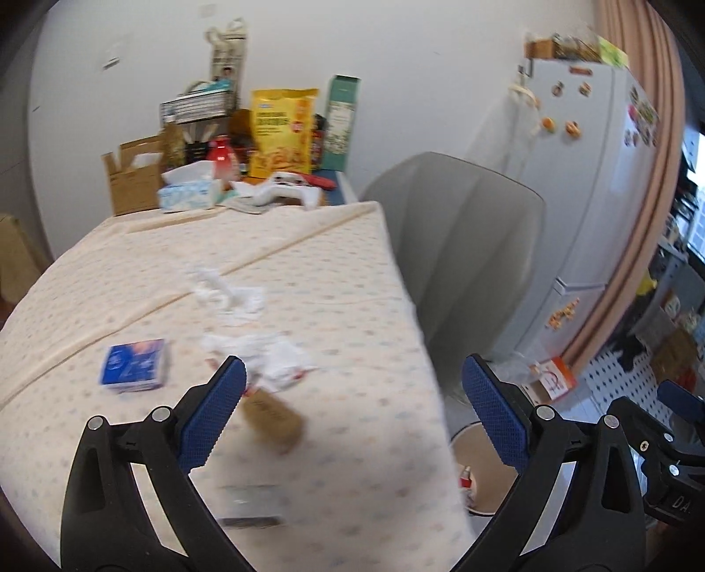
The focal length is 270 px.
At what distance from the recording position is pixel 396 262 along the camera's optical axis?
2.350 feet

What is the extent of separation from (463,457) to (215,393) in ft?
2.650

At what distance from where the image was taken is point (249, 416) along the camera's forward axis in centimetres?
17.4

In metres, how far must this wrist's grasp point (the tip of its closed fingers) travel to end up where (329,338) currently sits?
0.163

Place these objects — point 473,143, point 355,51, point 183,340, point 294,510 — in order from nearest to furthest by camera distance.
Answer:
1. point 294,510
2. point 183,340
3. point 355,51
4. point 473,143

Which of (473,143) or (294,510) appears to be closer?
(294,510)

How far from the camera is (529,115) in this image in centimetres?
78.1

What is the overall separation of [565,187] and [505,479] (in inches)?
38.24

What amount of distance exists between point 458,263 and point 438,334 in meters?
0.178

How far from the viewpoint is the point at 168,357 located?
0.230 m

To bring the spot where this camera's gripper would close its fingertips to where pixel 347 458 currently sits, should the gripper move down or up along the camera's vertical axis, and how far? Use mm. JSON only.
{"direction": "down", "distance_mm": 106}

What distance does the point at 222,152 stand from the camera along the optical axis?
60.5 cm

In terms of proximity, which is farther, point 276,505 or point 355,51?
point 355,51

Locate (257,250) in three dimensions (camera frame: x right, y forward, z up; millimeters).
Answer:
(-144, 397, 48)

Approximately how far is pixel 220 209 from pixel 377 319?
42.2 cm

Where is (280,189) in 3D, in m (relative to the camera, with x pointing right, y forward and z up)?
(-0.160, 0.566, 0.205)

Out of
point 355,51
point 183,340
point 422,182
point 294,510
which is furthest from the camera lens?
point 355,51

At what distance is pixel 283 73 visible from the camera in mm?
750

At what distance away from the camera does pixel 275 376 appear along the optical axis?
21.2cm

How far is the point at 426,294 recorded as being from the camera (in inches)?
26.60

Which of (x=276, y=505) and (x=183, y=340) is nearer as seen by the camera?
(x=276, y=505)

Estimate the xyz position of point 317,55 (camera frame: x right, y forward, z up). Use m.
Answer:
(-0.127, 0.725, 0.826)

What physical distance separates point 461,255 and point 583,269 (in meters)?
0.632

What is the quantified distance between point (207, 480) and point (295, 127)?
32.65 inches

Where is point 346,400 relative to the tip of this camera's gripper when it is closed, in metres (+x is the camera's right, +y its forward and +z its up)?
(-0.005, 0.099, -0.073)

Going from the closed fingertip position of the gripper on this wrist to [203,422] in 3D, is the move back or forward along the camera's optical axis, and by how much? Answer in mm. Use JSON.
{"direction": "back", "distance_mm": 62}

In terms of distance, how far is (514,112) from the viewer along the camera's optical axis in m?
0.858
